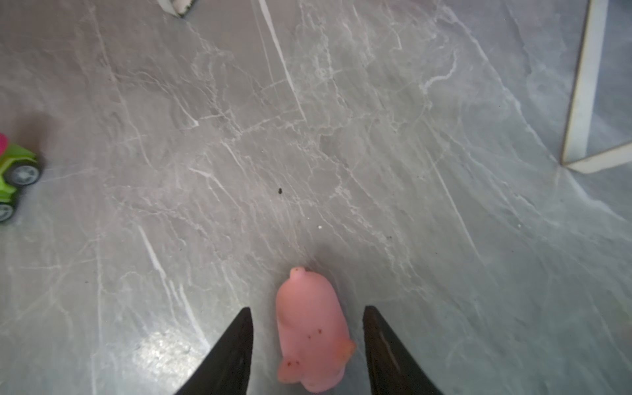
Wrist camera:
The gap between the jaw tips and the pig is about 1 cm.
